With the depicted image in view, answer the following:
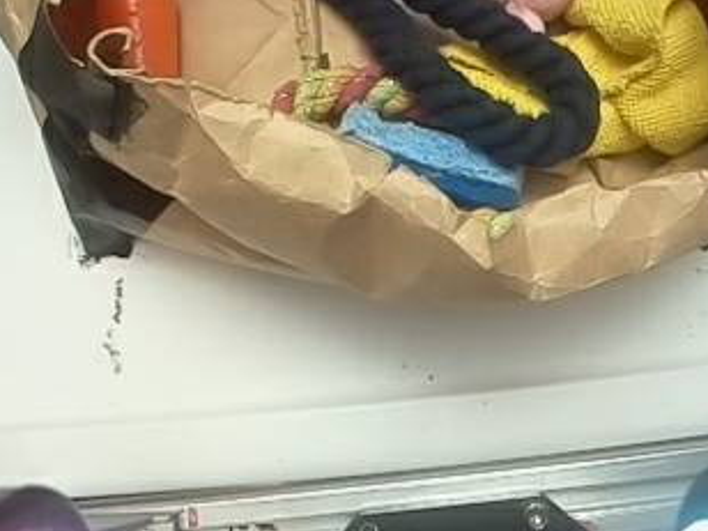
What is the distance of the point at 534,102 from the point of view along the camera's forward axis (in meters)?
0.278

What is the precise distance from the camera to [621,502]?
30.8cm

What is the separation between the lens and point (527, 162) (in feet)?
0.894

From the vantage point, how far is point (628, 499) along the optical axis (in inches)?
12.12

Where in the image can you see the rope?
(451, 72)

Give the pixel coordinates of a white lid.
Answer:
(357, 368)

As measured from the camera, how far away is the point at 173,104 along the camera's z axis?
0.210 metres

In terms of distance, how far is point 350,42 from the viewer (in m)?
0.301

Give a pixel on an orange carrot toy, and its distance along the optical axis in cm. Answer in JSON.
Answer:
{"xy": [134, 8], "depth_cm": 28.1}
